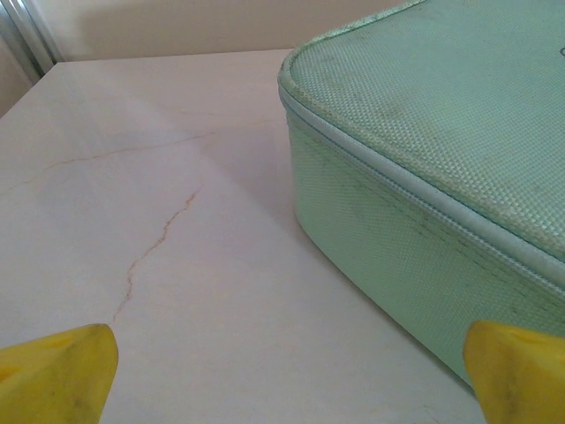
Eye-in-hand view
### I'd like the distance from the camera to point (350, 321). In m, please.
0.170 meters

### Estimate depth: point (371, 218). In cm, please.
13.7 centimeters

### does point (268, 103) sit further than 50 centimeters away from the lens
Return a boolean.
False

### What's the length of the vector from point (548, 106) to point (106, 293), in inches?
8.8 inches

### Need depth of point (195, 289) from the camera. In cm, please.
18.8 centimeters

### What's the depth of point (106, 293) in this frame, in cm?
19.0 centimeters

